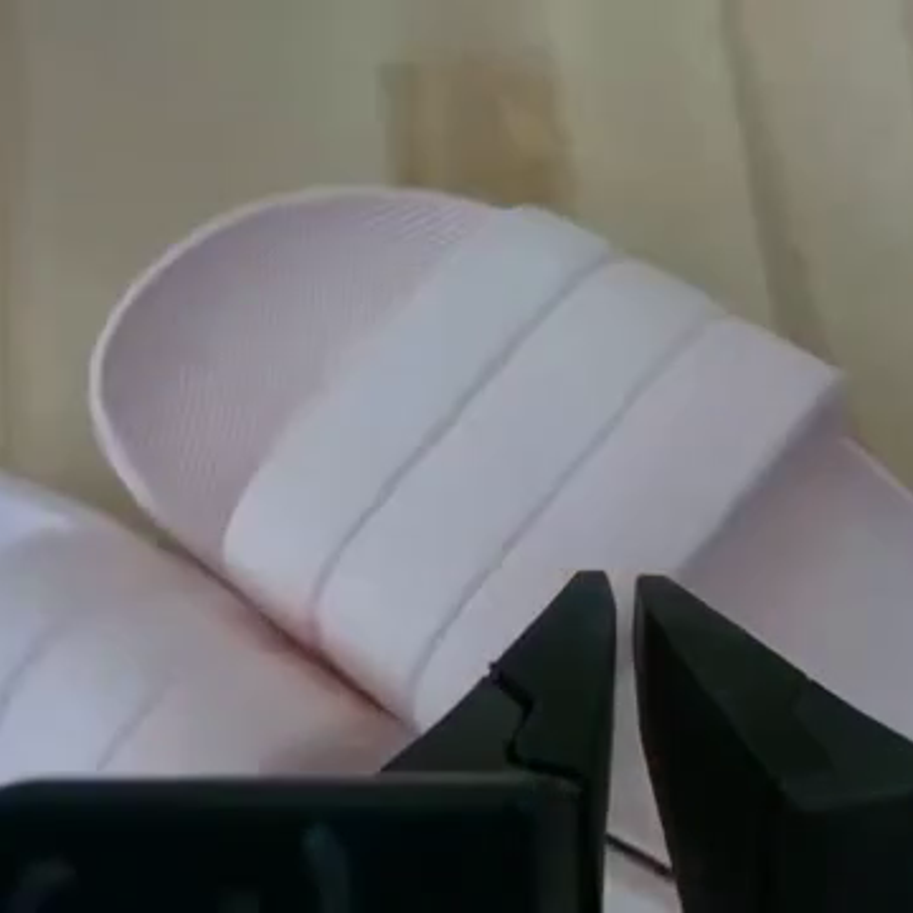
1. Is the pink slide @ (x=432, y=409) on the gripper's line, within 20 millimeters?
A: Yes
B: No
B
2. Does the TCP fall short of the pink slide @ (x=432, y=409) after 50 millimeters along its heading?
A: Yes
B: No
B
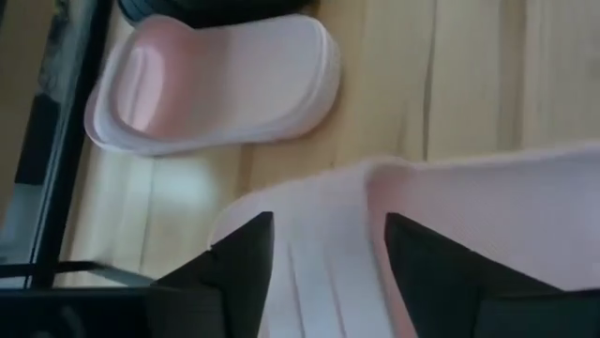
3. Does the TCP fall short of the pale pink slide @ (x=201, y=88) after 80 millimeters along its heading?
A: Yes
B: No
A
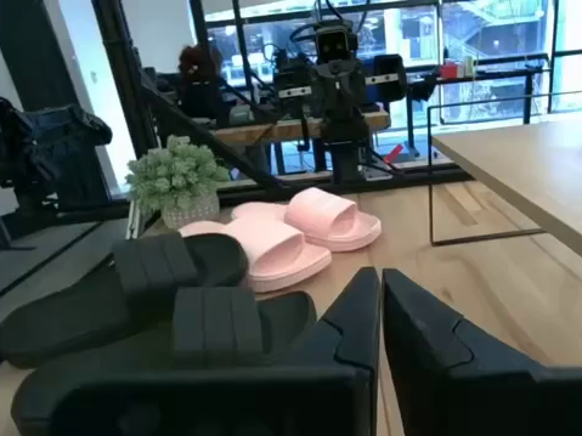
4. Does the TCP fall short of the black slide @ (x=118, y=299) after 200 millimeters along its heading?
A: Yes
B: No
A
